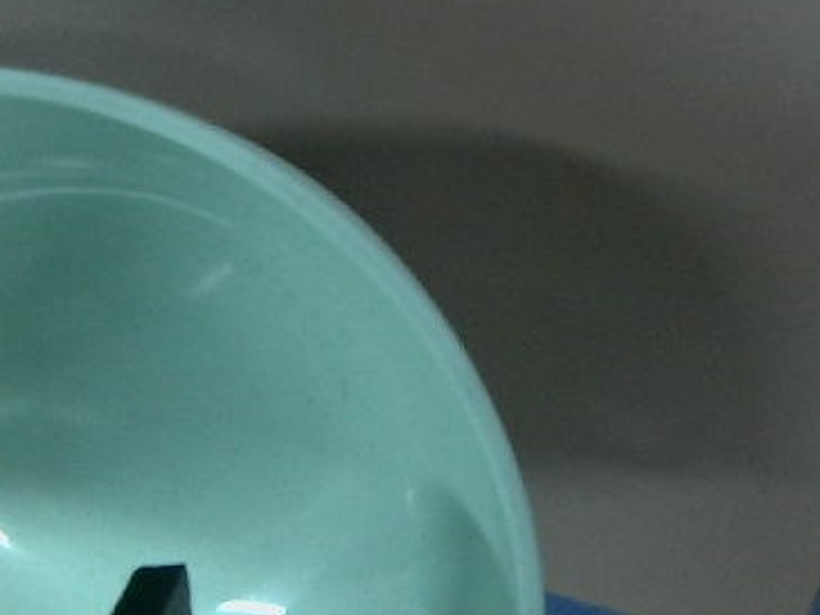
Gripper-to-green bowl @ (37, 339) alignment offset, please. left: 84 mm, up: 30 mm
Along the approach axis only, how far from the fingertips to the green bowl @ (37, 339)? 36 mm
